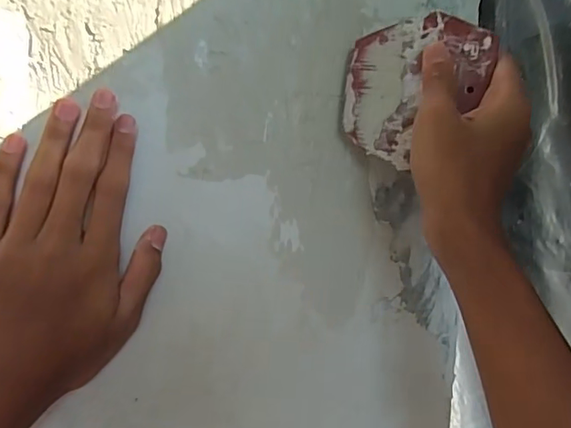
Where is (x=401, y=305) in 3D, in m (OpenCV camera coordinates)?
(0.089, 0.070, 0.386)

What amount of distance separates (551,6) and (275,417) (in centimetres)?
33.5

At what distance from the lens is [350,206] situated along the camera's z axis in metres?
0.37

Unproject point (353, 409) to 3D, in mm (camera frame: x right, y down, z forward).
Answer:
(52, 147, 375)

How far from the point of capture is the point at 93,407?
0.33m

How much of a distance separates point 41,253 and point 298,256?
0.515ft

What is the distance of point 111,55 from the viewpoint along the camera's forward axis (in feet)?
1.07

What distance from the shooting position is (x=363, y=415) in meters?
0.38

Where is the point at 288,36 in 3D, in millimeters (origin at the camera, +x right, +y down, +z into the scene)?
(3, -117, 354)

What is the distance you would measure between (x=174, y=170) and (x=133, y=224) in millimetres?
42

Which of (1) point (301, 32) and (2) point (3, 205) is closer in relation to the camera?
(2) point (3, 205)

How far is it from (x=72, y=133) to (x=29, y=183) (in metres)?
0.04

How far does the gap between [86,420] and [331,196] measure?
0.22m

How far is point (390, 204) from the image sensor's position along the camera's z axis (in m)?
0.38

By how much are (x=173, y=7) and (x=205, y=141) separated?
0.08 m

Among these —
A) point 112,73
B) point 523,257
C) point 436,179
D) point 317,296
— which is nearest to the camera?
point 436,179

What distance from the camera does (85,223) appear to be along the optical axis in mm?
309

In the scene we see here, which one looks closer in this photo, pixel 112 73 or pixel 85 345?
pixel 85 345

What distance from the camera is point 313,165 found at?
1.200 ft

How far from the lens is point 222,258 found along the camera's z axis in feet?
1.14

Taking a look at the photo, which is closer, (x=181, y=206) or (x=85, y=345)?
(x=85, y=345)

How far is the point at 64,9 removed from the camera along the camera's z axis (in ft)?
1.04

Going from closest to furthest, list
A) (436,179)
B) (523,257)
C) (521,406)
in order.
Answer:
1. (521,406)
2. (436,179)
3. (523,257)
